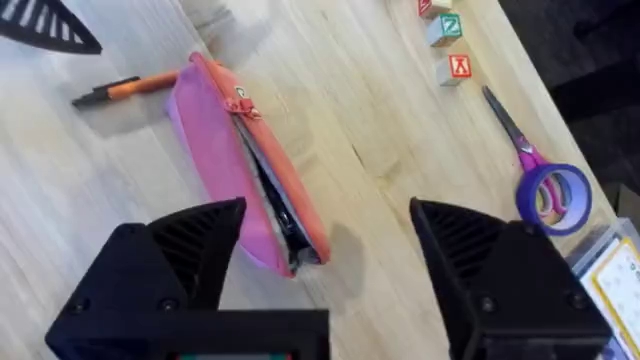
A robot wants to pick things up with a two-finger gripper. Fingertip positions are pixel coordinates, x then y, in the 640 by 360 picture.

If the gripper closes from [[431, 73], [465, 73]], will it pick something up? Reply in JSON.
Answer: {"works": true}

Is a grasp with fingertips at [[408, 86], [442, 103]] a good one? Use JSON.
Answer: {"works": false, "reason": "misses"}

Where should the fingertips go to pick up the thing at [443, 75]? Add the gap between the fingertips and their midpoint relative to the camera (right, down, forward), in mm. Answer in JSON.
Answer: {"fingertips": [[430, 68], [463, 84]], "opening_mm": 52, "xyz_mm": [161, -129, 479]}

